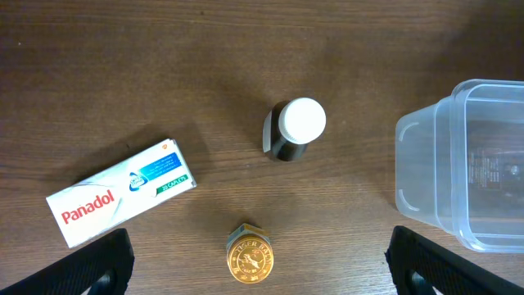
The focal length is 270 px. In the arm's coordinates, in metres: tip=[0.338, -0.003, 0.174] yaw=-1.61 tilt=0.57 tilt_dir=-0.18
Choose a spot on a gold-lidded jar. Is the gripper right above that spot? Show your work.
Gold-lidded jar: pixel (250, 251)
Going straight down, the gripper lands at: (245, 198)
Gap right in the picture ≈ 0.003 m
Gap up in the picture ≈ -0.040 m
Picture right, in the arm's axes = (cos(yaw), sin(yaw)) = (cos(-1.61), sin(-1.61)) = (-0.039, -0.999)
Picture up, in the arm's axes = (-sin(yaw), cos(yaw)) = (0.999, -0.039)
Move = gap right × picture right + gap up × picture up = 0.003 × (-0.039, -0.999) + (-0.040) × (0.999, -0.039) = (-0.040, -0.001) m
Target = tip + move = (0.338, -0.003) + (-0.040, -0.001) = (0.298, -0.004) m
Length of the move = √((-0.040)² + (-0.001)²) = 0.040 m
Lined up (within 0.02 m)? 0.040 ≥ 0.02, so no
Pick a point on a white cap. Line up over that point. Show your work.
White cap: pixel (303, 115)
Going straight down, the gripper lands at: (245, 198)
Gap right in the picture ≈ 0.035 m
Gap up in the picture ≈ 0.064 m
Picture right, in the arm's axes = (cos(yaw), sin(yaw)) = (cos(-1.61), sin(-1.61)) = (-0.039, -0.999)
Picture up, in the arm's axes = (-sin(yaw), cos(yaw)) = (0.999, -0.039)
Move = gap right × picture right + gap up × picture up = 0.035 × (-0.039, -0.999) + 0.064 × (0.999, -0.039) = (0.063, -0.037) m
Target = tip + move = (0.338, -0.003) + (0.063, -0.037) = (0.401, -0.040) m
Length of the move = √(0.063² + (-0.037)²) = 0.073 m
Already lined up (within 0.02 m)? 0.073 ≥ 0.02, so no
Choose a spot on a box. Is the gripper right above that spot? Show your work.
Box: pixel (148, 179)
Going straight down, the gripper lands at: (245, 198)
Gap right in the picture ≈ -0.090 m
Gap up in the picture ≈ 0.020 m
Picture right, in the arm's axes = (cos(yaw), sin(yaw)) = (cos(-1.61), sin(-1.61)) = (-0.039, -0.999)
Picture up, in the arm's axes = (-sin(yaw), cos(yaw)) = (0.999, -0.039)
Move = gap right × picture right + gap up × picture up = -0.090 × (-0.039, -0.999) + 0.020 × (0.999, -0.039) = (0.023, 0.089) m
Target = tip + move = (0.338, -0.003) + (0.023, 0.089) = (0.361, 0.086) m
Length of the move = √(0.023² + 0.089²) = 0.092 m
Lined up (within 0.02 m)? 0.092 ≥ 0.02, so no
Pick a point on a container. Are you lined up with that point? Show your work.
Container: pixel (459, 140)
Going straight down, the gripper lands at: (245, 198)
Gap right in the picture ≈ 0.166 m
Gap up in the picture ≈ 0.053 m
Picture right, in the arm's axes = (cos(yaw), sin(yaw)) = (cos(-1.61), sin(-1.61)) = (-0.039, -0.999)
Picture up, in the arm's axes = (-sin(yaw), cos(yaw)) = (0.999, -0.039)
Move = gap right × picture right + gap up × picture up = 0.166 × (-0.039, -0.999) + 0.053 × (0.999, -0.039) = (0.046, -0.168) m
Target = tip + move = (0.338, -0.003) + (0.046, -0.168) = (0.384, -0.171) m
Length of the move = √(0.046² + (-0.168)²) = 0.174 m
Lined up (within 0.02 m)? 0.174 ≥ 0.02, so no
